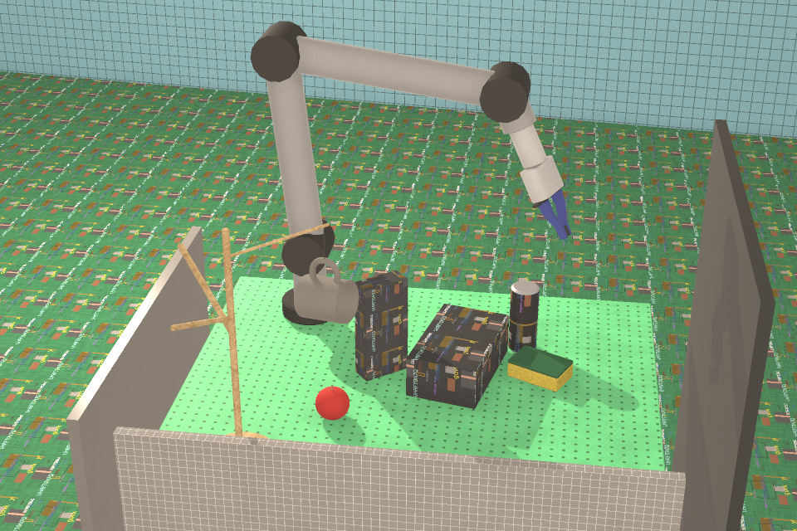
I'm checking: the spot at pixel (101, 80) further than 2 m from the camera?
yep
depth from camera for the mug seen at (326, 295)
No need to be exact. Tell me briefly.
Its depth is about 1.9 m.
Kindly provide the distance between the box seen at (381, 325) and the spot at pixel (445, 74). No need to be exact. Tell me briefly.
They're about 0.5 m apart.
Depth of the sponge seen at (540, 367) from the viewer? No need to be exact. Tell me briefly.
2.3 m.
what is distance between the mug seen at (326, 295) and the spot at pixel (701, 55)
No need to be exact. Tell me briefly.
My estimate is 3.5 m.
